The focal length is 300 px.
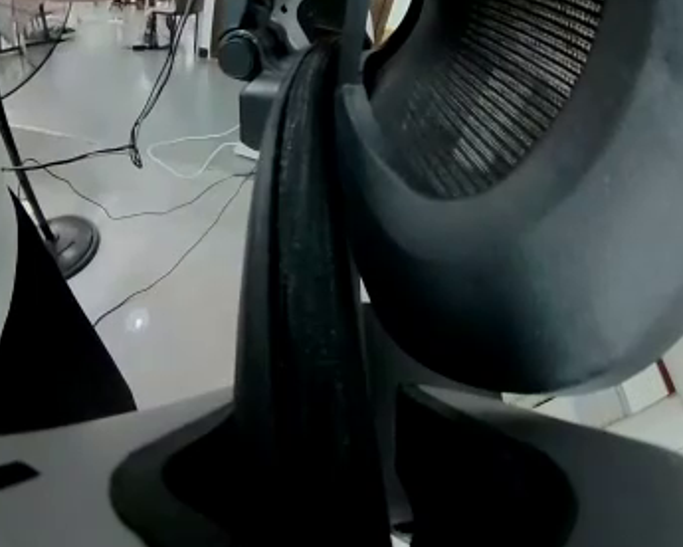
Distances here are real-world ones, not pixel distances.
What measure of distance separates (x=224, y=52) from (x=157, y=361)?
3.249ft

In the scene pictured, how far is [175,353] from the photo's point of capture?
92.4cm

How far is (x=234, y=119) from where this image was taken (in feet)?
5.360

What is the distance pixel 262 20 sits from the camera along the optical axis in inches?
8.26

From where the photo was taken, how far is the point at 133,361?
0.883 meters

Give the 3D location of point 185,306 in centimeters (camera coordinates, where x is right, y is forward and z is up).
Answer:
(-56.3, 101.4, -12.6)

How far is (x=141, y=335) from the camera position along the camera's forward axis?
3.064ft

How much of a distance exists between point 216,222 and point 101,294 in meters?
0.550

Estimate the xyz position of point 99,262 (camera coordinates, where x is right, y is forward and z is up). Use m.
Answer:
(-0.998, 1.043, 0.023)

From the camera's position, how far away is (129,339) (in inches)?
36.08

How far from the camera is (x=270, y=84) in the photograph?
0.214 metres

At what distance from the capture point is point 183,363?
2.997 ft

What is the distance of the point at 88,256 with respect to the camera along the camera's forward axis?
1.032m

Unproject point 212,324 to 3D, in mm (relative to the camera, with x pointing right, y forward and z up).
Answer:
(-446, 997, -181)
